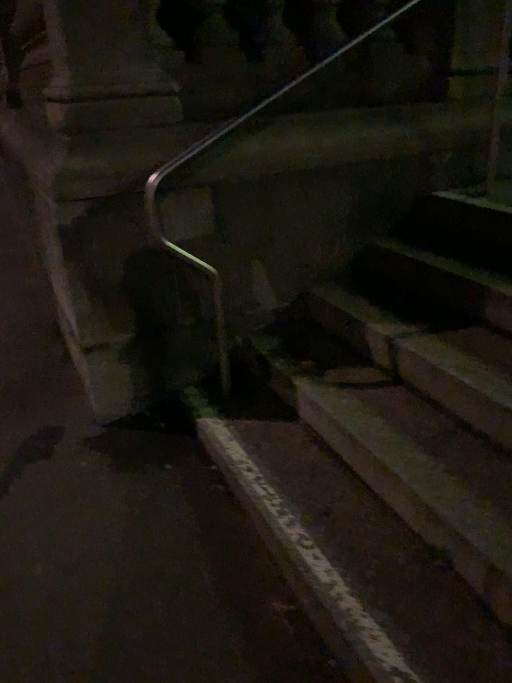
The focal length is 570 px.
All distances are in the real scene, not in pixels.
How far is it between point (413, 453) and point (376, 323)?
618 millimetres

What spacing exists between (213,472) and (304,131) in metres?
1.39

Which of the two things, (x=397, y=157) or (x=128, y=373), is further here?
(x=397, y=157)

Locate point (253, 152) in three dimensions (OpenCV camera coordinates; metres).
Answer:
(-0.01, -0.71, 2.21)

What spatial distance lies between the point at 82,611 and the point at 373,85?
2.28 meters

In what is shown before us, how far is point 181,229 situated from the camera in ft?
7.03

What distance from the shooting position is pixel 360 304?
2242mm

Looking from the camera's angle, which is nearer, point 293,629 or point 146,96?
point 293,629

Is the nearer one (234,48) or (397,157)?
(234,48)

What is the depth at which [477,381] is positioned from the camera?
1.70m

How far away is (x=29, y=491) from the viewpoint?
1973mm

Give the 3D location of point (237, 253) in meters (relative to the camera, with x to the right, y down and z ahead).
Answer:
(-0.07, -0.33, 2.29)

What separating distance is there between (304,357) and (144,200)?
86 cm

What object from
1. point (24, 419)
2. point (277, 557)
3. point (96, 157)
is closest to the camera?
point (277, 557)

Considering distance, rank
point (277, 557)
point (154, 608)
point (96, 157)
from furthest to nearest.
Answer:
point (96, 157) > point (277, 557) > point (154, 608)

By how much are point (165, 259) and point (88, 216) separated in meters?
0.32

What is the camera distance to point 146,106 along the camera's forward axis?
2.03 m

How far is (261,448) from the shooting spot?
197cm

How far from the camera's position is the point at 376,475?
5.47ft

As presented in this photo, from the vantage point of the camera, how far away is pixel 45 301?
10.8 feet

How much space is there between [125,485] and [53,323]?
1.45 metres

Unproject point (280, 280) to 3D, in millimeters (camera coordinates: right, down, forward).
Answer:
(108, -232, 2438)

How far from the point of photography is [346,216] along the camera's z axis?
2.48 meters
